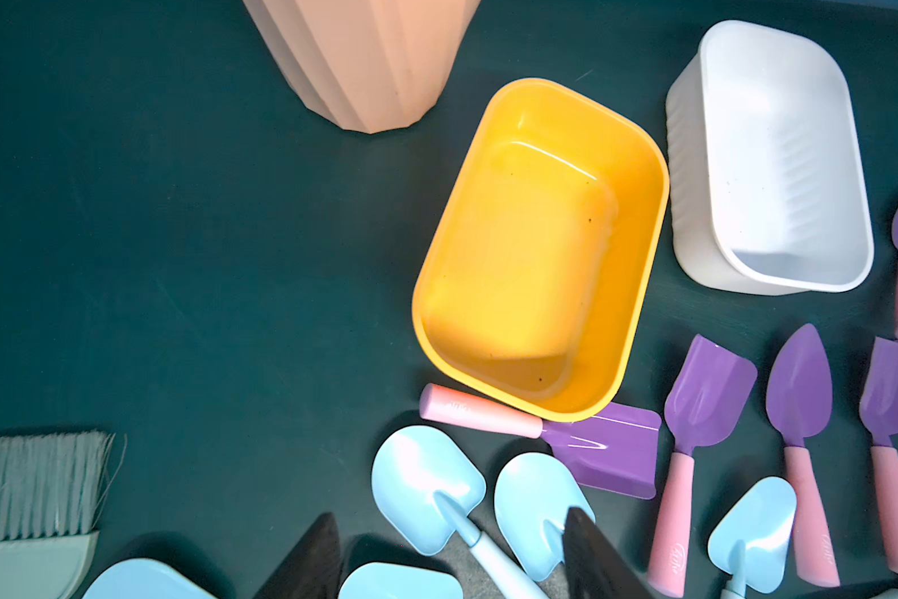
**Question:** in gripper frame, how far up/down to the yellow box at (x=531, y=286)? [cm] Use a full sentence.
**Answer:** In the gripper's frame, the vertical correction needed to align with the yellow box at (x=531, y=286) is 6.5 cm down.

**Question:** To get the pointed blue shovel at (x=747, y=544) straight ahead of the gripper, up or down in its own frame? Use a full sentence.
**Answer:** To aim directly at the pointed blue shovel at (x=747, y=544), the end effector must shift, in its own frame, down.

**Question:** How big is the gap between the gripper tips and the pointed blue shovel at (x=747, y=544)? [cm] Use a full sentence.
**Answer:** The pointed blue shovel at (x=747, y=544) sits 37.7 cm from the gripper's fingertips.

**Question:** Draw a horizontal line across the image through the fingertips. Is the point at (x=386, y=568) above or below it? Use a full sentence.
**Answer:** In the image, the point at (x=386, y=568) is below the fingertips.

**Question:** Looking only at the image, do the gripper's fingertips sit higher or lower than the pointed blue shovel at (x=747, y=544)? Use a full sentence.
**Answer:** In the image, the gripper's fingertips appear higher than the pointed blue shovel at (x=747, y=544).

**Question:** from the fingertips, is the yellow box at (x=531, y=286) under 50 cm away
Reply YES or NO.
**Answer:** YES.

